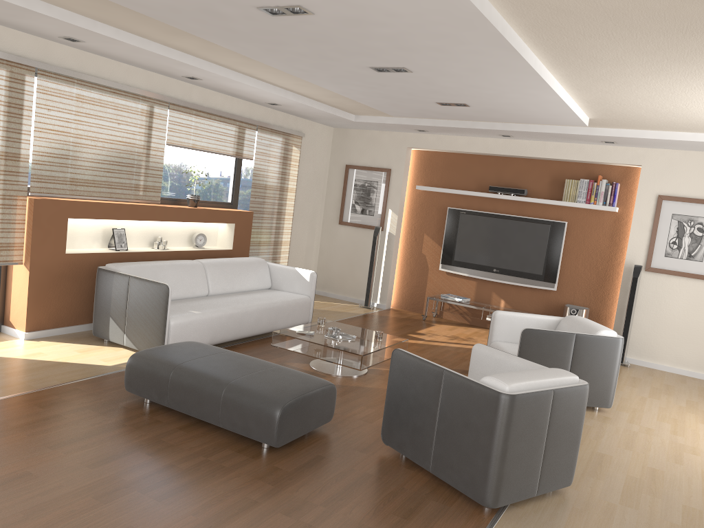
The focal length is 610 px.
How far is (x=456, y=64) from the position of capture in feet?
13.5

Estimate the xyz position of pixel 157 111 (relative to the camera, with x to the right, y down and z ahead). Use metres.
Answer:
(-1.95, -1.53, 6.13)

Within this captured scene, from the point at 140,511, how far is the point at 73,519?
0.92ft

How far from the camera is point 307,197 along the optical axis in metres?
8.75

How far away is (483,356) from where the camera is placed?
4.08 m

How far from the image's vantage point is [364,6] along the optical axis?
3118mm

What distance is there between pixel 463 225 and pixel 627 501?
5145mm

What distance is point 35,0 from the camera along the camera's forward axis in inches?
161

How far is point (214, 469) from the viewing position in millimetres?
3293

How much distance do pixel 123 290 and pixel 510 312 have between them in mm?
3461

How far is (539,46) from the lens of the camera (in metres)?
3.74

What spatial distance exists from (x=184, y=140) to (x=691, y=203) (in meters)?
5.63

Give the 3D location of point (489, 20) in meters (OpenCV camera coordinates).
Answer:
(0.70, -1.24, 3.10)

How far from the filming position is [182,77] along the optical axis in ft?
20.1

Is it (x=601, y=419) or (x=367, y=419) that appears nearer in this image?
(x=367, y=419)

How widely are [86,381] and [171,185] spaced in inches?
117

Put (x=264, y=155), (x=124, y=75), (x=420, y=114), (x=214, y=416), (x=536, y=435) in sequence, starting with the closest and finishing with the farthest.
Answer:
1. (x=536, y=435)
2. (x=214, y=416)
3. (x=124, y=75)
4. (x=420, y=114)
5. (x=264, y=155)

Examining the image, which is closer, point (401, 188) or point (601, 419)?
point (601, 419)

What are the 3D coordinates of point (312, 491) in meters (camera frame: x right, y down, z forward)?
(-0.21, 1.19, 3.18)

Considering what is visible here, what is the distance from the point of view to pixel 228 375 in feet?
12.5

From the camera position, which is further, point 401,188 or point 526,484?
point 401,188

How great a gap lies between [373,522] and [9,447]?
6.48 feet

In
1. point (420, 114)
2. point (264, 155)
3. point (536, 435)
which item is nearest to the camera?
point (536, 435)
